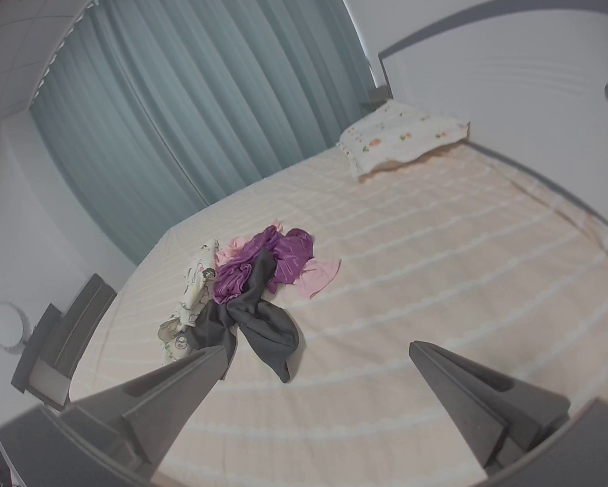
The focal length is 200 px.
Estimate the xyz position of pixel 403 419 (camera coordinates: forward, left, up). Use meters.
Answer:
(0.173, -0.118, -0.210)

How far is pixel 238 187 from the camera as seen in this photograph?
1.698m

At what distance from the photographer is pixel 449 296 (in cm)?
26.1

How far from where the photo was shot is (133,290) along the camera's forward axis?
3.017 feet

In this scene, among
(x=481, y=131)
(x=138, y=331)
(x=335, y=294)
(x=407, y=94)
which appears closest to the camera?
(x=335, y=294)

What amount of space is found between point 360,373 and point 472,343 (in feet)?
0.523

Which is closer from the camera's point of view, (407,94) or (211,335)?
(211,335)

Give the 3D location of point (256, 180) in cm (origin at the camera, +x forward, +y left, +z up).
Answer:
(166.7, 41.1, 53.8)

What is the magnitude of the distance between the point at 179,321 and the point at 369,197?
606mm

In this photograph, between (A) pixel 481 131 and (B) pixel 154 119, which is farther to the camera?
(B) pixel 154 119

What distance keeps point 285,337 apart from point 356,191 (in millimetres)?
489

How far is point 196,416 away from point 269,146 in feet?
5.380

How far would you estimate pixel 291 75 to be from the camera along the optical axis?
3.861ft

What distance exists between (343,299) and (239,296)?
21.1 centimetres

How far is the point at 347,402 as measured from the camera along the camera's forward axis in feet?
0.716

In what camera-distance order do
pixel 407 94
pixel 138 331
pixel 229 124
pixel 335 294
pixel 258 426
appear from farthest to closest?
pixel 229 124, pixel 407 94, pixel 138 331, pixel 335 294, pixel 258 426

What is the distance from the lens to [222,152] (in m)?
1.511

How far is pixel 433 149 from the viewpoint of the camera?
1.901ft

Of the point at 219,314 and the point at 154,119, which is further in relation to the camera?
the point at 154,119

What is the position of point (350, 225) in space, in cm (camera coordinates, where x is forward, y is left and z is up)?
(50.5, -11.9, 4.5)

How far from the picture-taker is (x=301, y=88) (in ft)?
4.062

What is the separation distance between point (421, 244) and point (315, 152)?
138.7 centimetres

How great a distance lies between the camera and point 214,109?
1.294 meters
